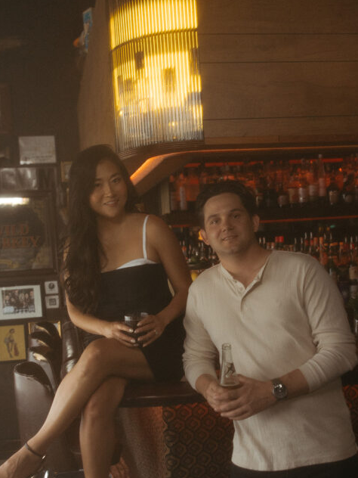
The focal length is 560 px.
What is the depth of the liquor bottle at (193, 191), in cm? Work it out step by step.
Endpoints: (192, 168), (193, 208)
True size ≈ 32.3 cm
Size in the image = √((193 − 192)² + (208 − 168)²) = 40 px
Depth = focal length × true size ÷ size in the image = 560 × 32.3 ÷ 40 = 452.2 cm
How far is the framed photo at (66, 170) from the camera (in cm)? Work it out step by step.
Endpoints: (66, 161), (63, 183)
True size ≈ 18.9 cm
Size in the image = √((66 − 63)² + (183 − 161)²) = 22 px
Depth = focal length × true size ÷ size in the image = 560 × 18.9 ÷ 22 = 481.1 cm
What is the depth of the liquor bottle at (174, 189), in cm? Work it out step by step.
Endpoints: (174, 174), (174, 211)
True size ≈ 28.4 cm
Size in the image = 211 − 174 = 37 px
Depth = focal length × true size ÷ size in the image = 560 × 28.4 ÷ 37 = 429.8 cm
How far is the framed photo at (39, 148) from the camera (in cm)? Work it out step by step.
Endpoints: (18, 150), (56, 150)
True size ≈ 31.6 cm
Size in the image = 56 − 18 = 38 px
Depth = focal length × true size ÷ size in the image = 560 × 31.6 ÷ 38 = 465.7 cm
